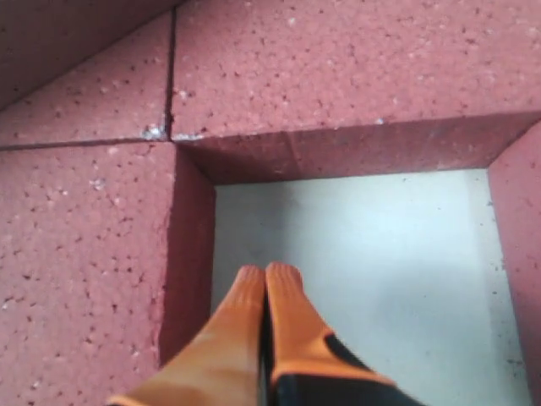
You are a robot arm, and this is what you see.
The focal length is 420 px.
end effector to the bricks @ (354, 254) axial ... 1.4 in
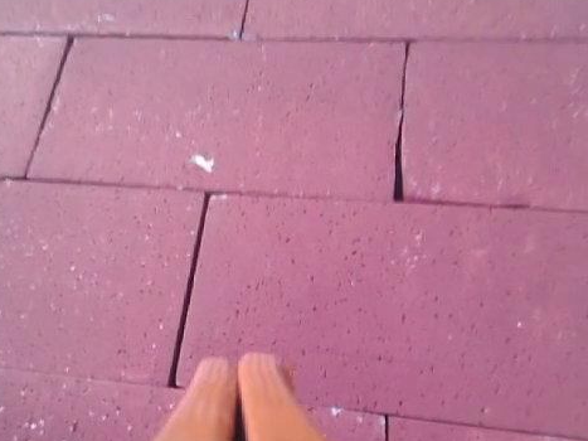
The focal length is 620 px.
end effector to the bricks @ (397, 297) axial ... 7.8 in
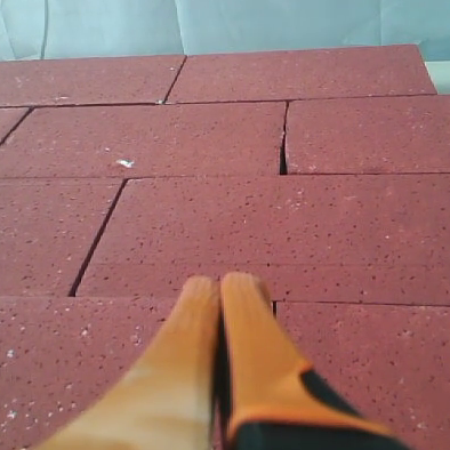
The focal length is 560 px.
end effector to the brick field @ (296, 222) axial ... 8.3 in
